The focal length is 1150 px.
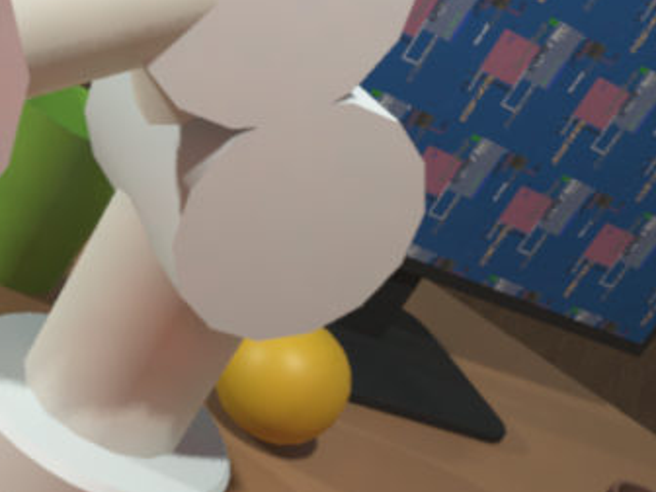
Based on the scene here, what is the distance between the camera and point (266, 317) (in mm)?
465

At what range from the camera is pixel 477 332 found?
106.7 cm

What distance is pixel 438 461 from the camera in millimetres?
772

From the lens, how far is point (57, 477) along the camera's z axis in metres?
0.462

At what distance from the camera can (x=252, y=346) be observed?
2.068 feet

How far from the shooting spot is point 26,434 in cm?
46.7

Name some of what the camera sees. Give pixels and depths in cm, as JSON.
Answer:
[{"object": "monitor", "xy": [586, 73], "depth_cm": 81.1}, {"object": "cup", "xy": [40, 198], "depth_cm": 61.7}]

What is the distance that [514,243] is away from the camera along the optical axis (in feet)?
2.842
